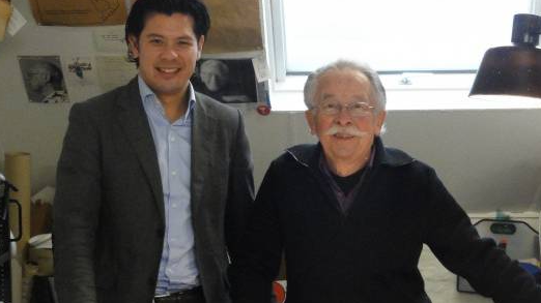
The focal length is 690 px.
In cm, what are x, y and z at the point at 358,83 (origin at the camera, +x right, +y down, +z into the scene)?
(23, -18, 181)

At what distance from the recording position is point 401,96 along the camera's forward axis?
9.24 ft

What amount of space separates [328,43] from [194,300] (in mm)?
1409

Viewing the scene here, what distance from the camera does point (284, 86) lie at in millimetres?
2897

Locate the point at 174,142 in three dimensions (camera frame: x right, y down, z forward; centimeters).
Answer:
(-26, -2, 189)

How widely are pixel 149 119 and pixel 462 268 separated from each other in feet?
3.08

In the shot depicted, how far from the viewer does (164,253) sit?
6.11 ft

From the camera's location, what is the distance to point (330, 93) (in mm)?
1811

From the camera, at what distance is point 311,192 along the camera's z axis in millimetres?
1837

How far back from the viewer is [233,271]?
1.87 meters

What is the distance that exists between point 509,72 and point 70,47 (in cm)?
174

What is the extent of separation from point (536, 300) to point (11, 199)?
6.17 feet

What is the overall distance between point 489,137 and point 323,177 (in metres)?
1.10

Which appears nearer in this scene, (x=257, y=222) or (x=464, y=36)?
(x=257, y=222)

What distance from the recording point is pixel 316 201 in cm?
182

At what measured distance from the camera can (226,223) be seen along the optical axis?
78.8 inches

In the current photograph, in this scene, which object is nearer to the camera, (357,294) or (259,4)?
(357,294)

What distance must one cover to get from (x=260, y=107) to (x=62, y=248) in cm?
110

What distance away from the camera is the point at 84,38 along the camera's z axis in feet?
8.54

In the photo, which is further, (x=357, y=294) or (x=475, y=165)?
(x=475, y=165)

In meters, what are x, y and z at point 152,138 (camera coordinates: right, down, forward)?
(-0.31, -0.04, 1.86)
